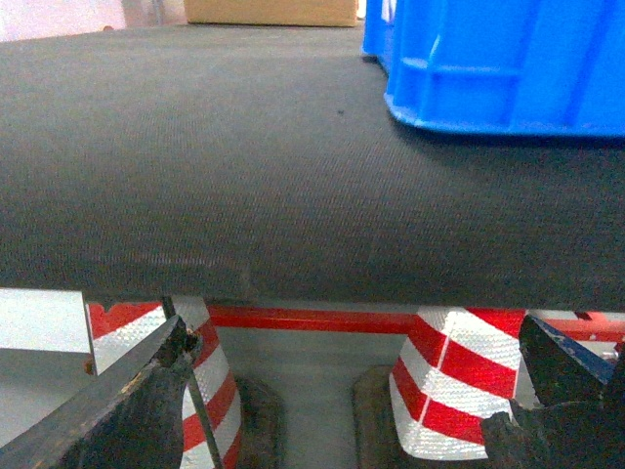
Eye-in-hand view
[INFO] the surface at (341, 285) to the surface at (267, 206) straight line: 1.8 inches
[INFO] the surface at (267, 206) depth value: 6.6 inches
[INFO] sensor-to-surface at (164, 432) distance: 3.1 inches
